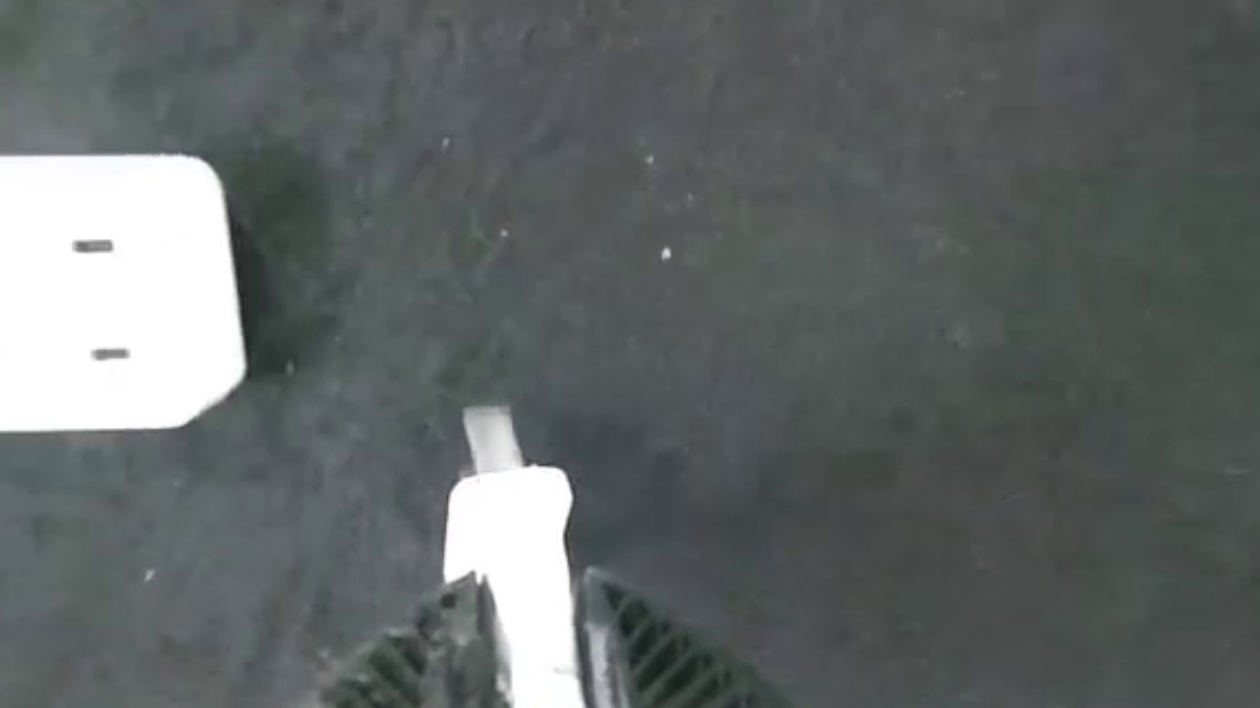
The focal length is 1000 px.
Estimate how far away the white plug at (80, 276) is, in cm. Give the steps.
True size: about 3.1 cm
Edges: (80, 157), (80, 429)
Size in the image = 429 - 157 = 272 px
Distance = focal length * true size / size in the image = 1000 * 3.1 / 272 = 11.4 cm
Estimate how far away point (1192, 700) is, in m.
0.16
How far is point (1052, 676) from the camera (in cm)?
15.8
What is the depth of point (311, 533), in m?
0.14
